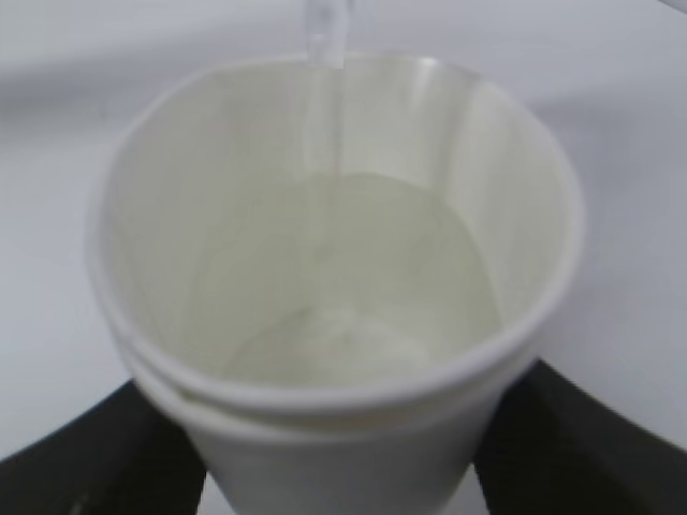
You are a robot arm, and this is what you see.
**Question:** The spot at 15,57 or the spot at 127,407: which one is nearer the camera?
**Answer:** spot at 127,407

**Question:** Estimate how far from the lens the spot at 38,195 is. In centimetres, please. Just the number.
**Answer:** 29.9

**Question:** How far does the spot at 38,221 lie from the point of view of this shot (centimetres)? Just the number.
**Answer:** 28.4

